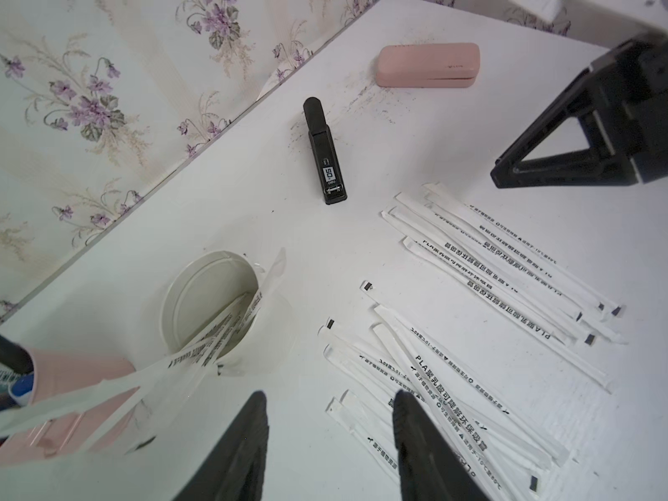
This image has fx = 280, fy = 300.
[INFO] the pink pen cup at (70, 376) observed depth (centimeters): 26.9
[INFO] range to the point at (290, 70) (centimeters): 58.5
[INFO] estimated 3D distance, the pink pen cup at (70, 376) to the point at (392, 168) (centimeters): 42.9
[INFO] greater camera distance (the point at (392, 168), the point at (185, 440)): point at (392, 168)
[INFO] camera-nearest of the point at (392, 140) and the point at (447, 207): point at (447, 207)
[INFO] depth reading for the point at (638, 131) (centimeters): 15.2
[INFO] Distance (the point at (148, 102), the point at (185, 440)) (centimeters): 44.7
